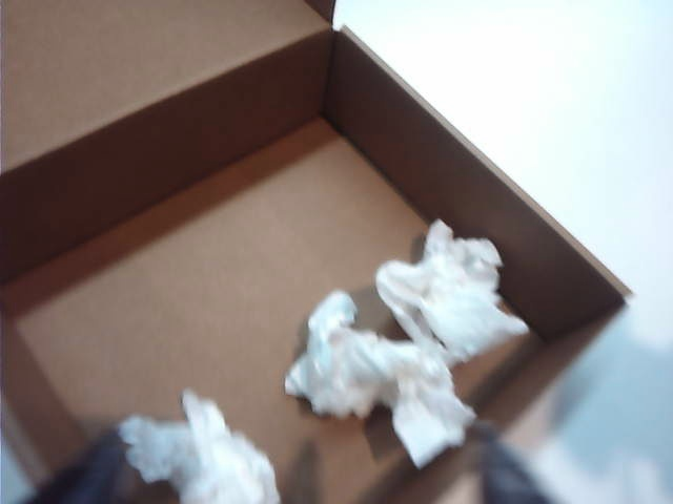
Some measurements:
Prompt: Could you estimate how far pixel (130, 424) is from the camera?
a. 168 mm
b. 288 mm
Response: a. 168 mm

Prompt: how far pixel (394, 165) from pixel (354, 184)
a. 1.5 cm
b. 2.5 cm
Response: b. 2.5 cm

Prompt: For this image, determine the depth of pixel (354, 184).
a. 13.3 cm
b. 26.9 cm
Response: b. 26.9 cm

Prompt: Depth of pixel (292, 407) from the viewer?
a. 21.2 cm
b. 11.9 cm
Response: a. 21.2 cm

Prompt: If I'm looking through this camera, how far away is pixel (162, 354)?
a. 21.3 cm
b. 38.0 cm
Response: a. 21.3 cm

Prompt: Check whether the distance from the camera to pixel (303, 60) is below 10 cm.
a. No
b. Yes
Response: a. No

